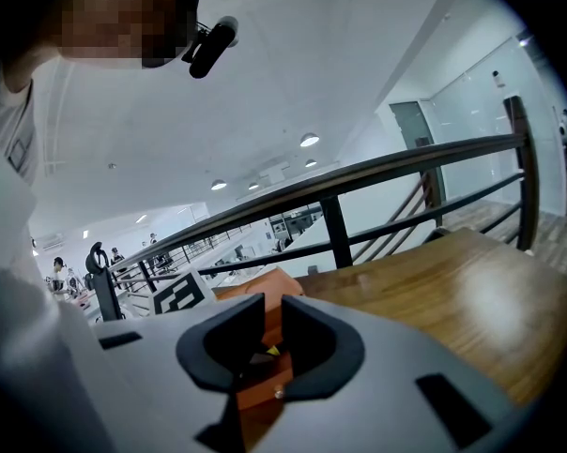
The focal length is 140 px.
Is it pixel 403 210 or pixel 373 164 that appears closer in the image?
pixel 373 164

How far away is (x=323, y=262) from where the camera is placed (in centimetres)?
196.9

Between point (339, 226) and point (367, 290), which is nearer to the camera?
point (367, 290)

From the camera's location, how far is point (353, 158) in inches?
160.48

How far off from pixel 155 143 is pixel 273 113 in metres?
2.814

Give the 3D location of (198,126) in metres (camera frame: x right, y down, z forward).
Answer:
(-1.801, -2.167, 2.395)

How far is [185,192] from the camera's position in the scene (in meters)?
4.607

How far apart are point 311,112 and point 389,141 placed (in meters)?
2.223

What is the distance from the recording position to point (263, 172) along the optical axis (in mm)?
5731

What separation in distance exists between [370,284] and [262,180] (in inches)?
246.53

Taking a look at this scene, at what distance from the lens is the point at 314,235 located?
186.8cm

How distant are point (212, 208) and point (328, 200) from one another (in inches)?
242.48

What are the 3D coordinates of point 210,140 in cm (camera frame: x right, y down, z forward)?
(-179.9, -216.9, 299.8)

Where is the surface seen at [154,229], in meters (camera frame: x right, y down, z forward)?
(-5.867, 0.121, 5.113)

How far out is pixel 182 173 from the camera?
3.625 meters

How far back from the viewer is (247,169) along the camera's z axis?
17.572ft

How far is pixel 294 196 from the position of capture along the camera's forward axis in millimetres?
405

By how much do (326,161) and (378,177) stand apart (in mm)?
6440

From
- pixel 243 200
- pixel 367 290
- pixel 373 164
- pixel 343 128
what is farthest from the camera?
pixel 243 200

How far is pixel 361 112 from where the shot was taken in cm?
225.5

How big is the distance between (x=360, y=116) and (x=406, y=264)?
352.8 centimetres

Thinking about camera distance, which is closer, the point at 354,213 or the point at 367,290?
the point at 367,290

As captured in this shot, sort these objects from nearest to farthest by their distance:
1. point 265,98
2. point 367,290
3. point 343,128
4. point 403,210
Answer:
point 367,290 < point 403,210 < point 265,98 < point 343,128
